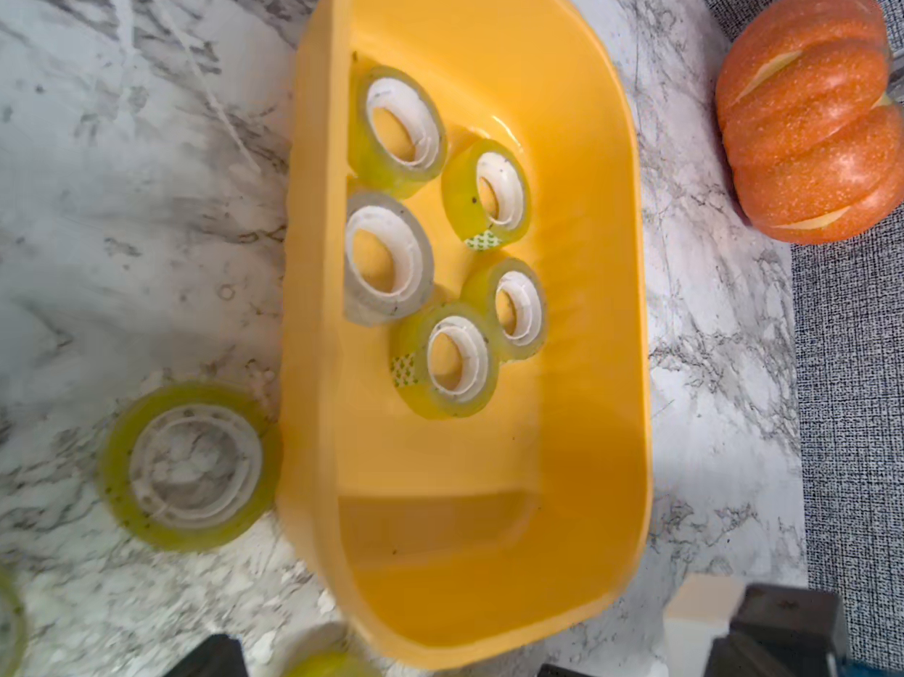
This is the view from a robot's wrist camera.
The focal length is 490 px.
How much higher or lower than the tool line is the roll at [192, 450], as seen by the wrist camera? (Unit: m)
0.002 meters up
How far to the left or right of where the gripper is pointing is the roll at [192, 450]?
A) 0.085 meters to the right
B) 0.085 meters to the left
B)
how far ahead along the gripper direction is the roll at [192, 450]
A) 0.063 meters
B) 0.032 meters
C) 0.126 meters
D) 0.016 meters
A)
